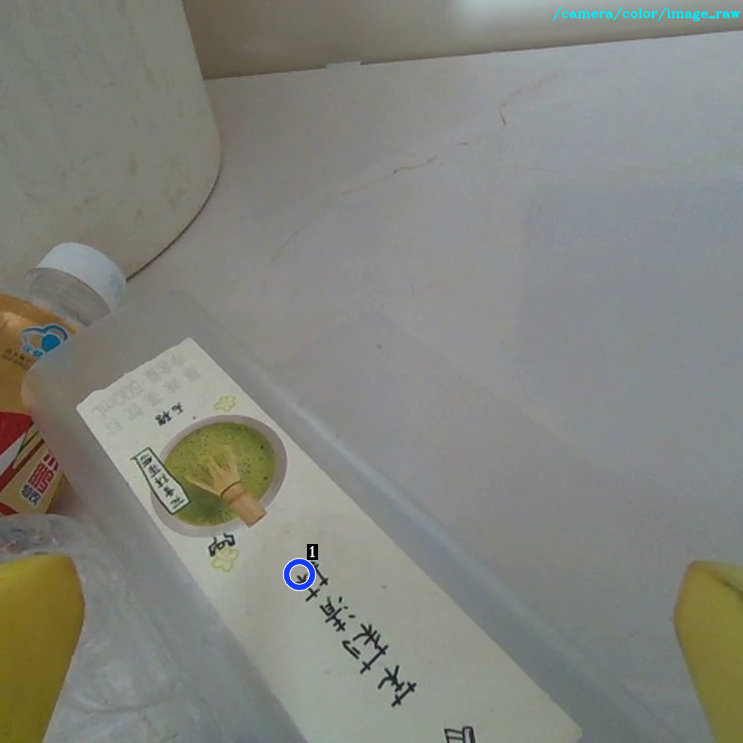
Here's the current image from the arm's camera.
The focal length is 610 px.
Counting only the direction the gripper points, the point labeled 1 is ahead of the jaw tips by 1.5 centimetres.
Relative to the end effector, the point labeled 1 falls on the left.
